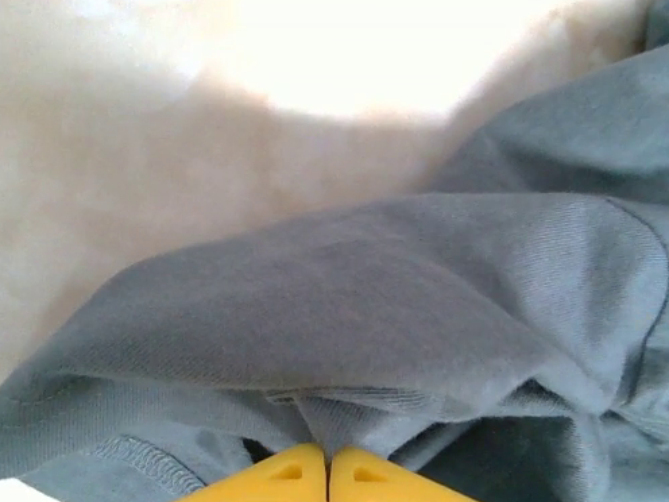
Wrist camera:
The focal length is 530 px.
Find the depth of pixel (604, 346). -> 144 millimeters
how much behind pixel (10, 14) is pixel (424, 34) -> 47 millimeters
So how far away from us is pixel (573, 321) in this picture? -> 141 millimeters
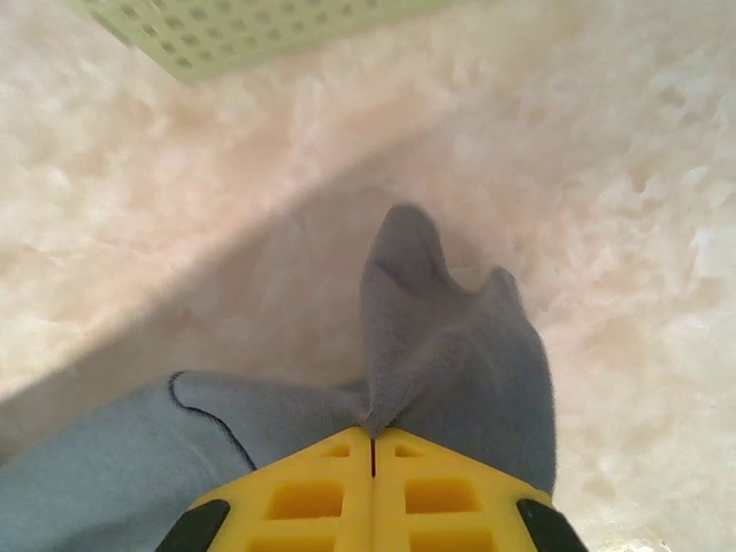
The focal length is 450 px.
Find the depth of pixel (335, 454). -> 79 millimeters
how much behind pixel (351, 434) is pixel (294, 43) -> 190 millimeters
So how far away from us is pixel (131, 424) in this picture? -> 248 millimeters
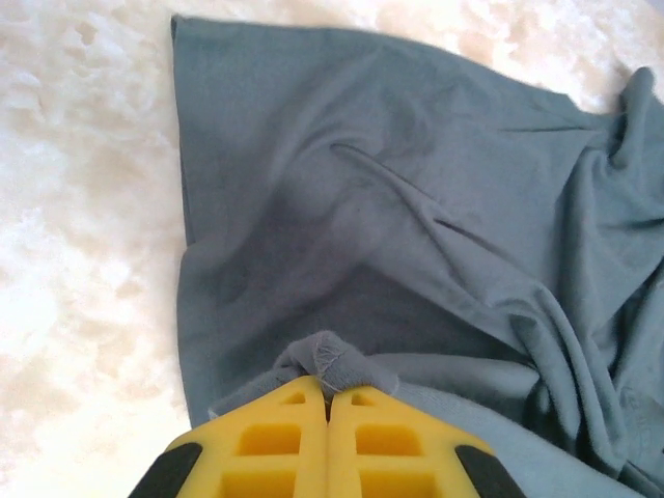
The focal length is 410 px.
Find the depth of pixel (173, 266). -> 237 millimeters
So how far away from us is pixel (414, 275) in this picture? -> 278 millimeters
